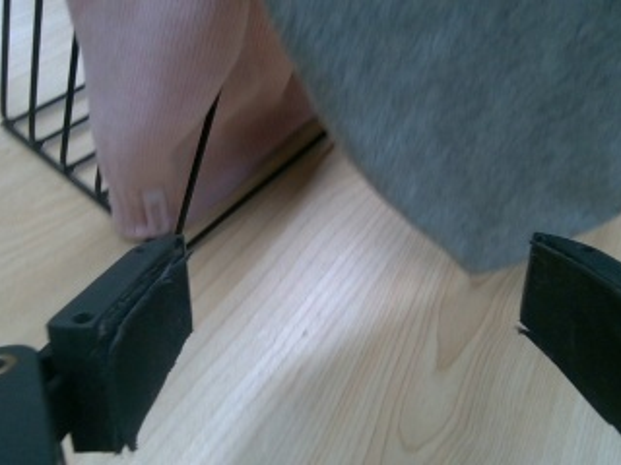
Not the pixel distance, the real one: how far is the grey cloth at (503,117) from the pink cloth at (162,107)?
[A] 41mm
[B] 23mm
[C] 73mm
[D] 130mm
D
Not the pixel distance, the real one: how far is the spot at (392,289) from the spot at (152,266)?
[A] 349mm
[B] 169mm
B
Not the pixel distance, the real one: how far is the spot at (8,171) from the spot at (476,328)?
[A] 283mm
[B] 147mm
A
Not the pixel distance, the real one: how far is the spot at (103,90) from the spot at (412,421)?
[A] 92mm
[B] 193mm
B
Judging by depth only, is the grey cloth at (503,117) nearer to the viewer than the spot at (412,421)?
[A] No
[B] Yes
B
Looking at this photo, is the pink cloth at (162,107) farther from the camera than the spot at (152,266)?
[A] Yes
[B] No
A
